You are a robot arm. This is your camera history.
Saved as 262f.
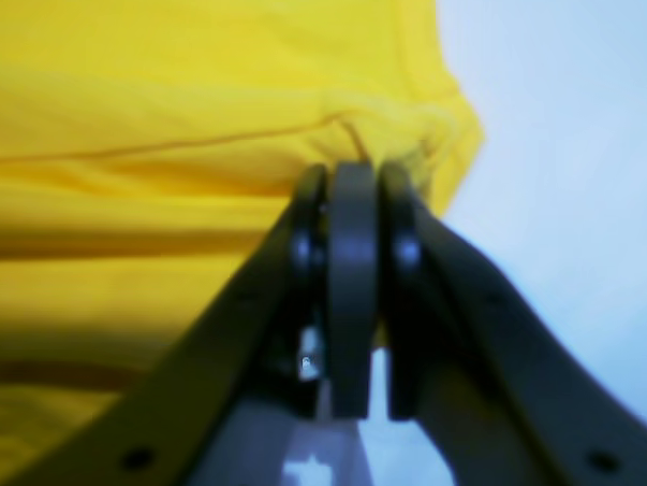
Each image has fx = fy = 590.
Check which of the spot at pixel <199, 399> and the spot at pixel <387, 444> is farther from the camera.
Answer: the spot at pixel <387, 444>
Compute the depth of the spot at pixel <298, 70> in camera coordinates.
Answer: roughly 206mm
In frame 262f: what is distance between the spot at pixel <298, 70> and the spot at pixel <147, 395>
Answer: roughly 159mm
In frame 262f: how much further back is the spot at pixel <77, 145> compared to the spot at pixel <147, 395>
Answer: roughly 126mm
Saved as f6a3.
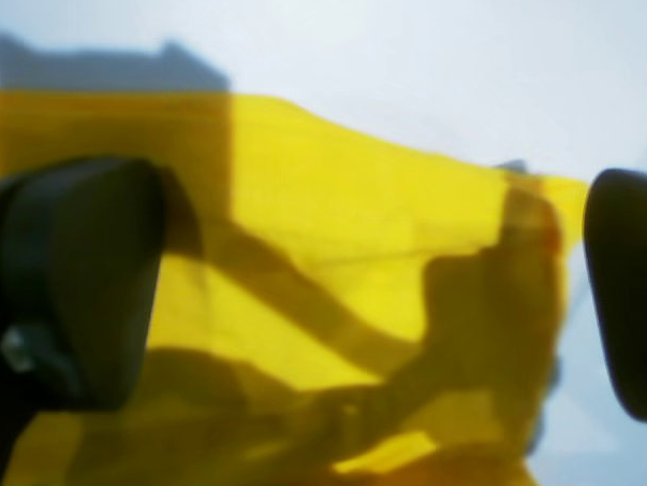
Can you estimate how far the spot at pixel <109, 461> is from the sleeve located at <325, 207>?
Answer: roughly 64mm
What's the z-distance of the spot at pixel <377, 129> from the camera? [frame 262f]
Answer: roughly 199mm
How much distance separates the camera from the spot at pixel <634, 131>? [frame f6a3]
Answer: roughly 134mm
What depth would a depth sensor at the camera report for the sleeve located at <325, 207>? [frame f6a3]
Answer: roughly 106mm
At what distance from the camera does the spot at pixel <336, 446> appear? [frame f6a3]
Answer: roughly 119mm
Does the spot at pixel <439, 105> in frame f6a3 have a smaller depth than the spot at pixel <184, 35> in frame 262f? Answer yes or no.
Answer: yes
